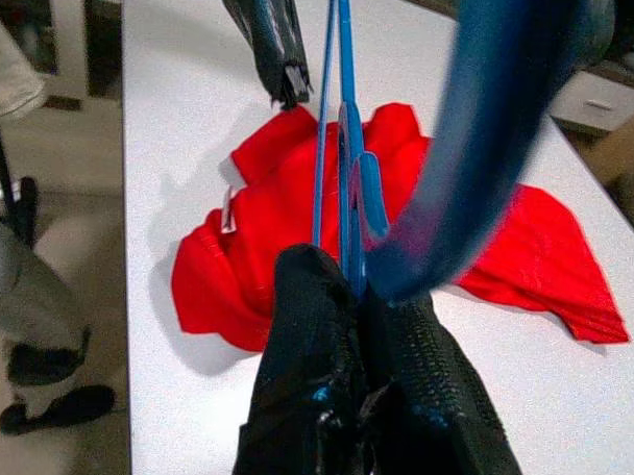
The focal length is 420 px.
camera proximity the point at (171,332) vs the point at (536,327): point at (171,332)
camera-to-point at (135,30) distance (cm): 40.2
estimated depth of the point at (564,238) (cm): 48.6
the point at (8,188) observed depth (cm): 78.3
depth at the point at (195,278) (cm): 25.5
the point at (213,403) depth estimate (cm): 24.1
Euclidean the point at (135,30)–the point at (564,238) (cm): 50.4
